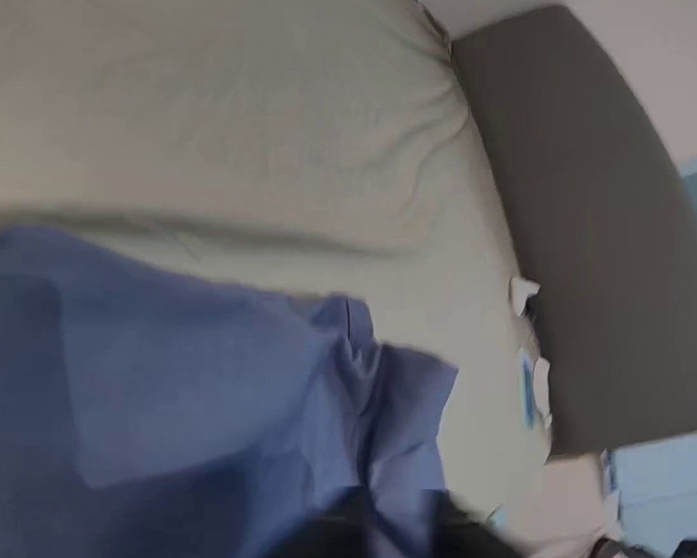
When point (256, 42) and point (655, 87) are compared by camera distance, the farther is point (655, 87).
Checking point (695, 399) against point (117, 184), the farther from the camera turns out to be point (695, 399).
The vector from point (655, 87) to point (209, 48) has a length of 1214 mm.
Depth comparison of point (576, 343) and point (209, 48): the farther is point (576, 343).
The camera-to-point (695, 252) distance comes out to 548 mm.
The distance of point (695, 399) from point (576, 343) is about 313 mm.
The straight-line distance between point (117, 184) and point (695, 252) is 957 mm.
